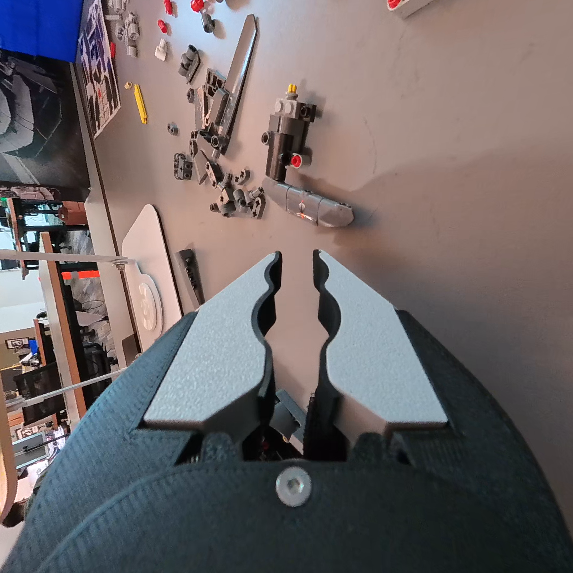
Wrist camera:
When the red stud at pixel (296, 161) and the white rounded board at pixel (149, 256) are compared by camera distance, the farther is the white rounded board.
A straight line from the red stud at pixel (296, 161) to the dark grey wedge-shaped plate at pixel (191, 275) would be 165mm long.
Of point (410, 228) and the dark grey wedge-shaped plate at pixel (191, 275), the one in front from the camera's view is point (410, 228).
